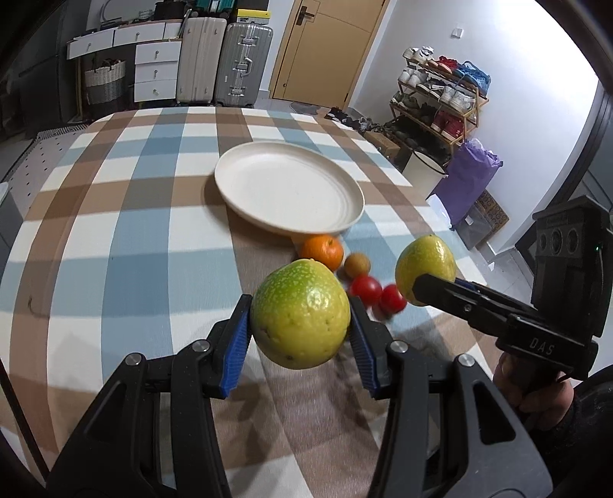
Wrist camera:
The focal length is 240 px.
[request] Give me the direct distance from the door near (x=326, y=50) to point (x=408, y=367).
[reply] 2821 mm
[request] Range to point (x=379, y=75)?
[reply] 2087 mm
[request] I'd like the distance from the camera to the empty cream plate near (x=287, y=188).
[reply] 318 mm
